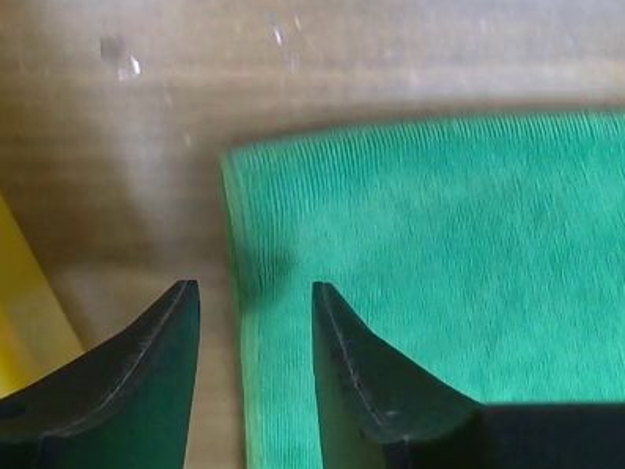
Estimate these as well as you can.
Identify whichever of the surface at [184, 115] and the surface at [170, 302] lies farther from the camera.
The surface at [184, 115]
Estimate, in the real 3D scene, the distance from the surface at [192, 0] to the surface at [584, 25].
Roughly 9.9 centimetres
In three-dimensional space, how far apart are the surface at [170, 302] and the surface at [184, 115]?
Roughly 5.5 centimetres
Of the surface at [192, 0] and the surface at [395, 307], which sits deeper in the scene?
The surface at [395, 307]
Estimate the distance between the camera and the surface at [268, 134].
Roughly 16.1 centimetres
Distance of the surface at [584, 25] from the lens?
Roughly 15.8 centimetres
